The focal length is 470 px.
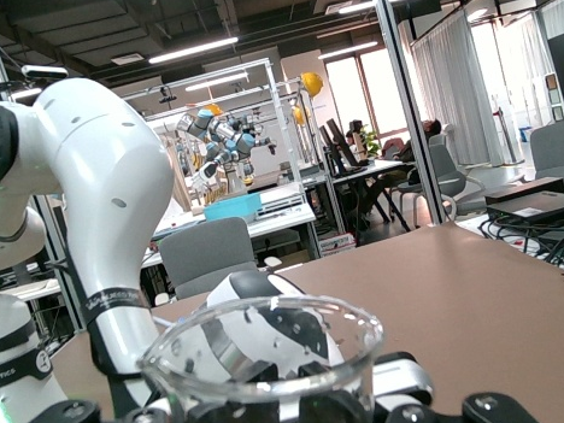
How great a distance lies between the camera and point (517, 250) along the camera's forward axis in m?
1.02

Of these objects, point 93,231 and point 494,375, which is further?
point 494,375

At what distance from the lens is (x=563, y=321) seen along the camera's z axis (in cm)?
67.5

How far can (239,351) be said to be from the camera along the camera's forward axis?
0.474 feet

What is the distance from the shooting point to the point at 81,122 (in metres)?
0.50

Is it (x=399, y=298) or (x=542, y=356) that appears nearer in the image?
(x=542, y=356)

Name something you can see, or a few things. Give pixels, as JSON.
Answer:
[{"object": "clear glass beaker", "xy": [262, 387]}]

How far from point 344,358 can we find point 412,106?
1.39 metres

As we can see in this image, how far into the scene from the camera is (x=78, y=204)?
1.542ft

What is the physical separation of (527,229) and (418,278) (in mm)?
309

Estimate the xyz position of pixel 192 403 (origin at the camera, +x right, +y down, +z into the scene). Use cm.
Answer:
(-2.0, 4.3, 10.6)

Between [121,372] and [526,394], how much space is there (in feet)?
1.51

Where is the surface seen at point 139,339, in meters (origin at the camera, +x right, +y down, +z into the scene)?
(-0.121, 0.109, 0.413)

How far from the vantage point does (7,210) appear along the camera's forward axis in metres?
0.69

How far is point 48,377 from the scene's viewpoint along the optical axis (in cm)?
84.5

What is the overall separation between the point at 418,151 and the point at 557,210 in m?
0.47

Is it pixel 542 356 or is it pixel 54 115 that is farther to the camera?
pixel 542 356

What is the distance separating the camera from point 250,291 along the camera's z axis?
0.960ft
